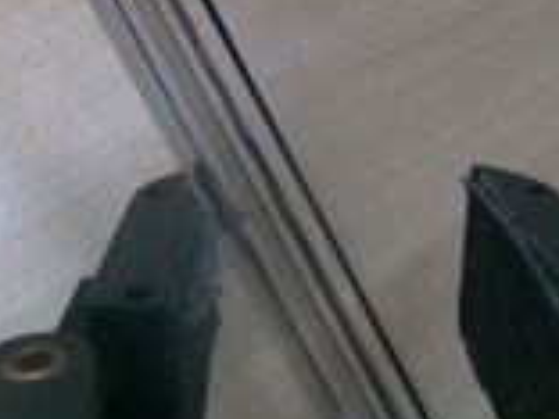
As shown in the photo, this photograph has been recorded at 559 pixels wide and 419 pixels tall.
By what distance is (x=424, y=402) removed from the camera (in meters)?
0.13

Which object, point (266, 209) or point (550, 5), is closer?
point (266, 209)

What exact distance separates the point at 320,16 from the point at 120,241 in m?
0.08

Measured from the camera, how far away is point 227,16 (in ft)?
0.43

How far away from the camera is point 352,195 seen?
0.13 meters

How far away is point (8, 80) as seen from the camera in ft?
0.39

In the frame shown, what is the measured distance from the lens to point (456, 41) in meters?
0.16

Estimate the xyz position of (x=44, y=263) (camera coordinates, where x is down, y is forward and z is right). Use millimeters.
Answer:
(8, 115, -35)

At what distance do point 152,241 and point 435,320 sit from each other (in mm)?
67

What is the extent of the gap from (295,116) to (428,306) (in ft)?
0.13

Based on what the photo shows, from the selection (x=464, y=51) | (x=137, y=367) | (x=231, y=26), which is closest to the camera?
(x=137, y=367)

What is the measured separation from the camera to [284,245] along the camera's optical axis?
4.63 inches

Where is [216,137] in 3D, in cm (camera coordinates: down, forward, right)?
(-1.1, 12.0, -1.0)

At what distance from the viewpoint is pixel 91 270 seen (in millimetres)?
118

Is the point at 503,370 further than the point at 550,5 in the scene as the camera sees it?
No

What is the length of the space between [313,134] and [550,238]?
5.9 centimetres

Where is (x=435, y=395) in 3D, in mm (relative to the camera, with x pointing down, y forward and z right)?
(30, 128, 25)

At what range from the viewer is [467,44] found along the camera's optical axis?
16.2cm

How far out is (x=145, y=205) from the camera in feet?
0.29

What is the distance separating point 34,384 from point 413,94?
4.06 inches

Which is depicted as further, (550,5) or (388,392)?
(550,5)

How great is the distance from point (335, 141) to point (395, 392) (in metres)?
0.04

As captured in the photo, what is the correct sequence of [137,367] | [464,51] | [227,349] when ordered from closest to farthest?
[137,367] < [227,349] < [464,51]
